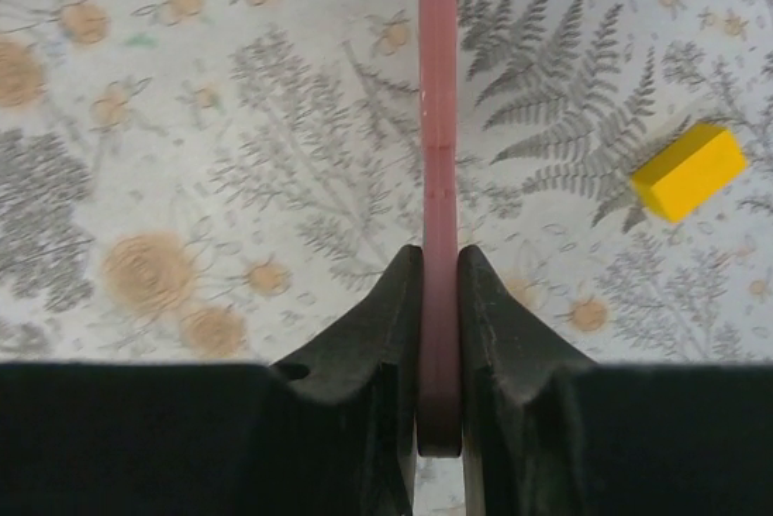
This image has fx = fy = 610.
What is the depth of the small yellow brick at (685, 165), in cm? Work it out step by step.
Physical size ≈ 3.3 cm
Edge pixels: (669, 145), (709, 196)
Size in pixels = √((709 − 669)² + (196 − 145)²) = 65 px
Depth = focal length × physical size / size in pixels = 610 × 3.3 / 65 = 31.0 cm
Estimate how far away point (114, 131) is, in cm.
27.1
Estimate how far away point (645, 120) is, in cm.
32.1
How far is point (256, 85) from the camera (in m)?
0.28
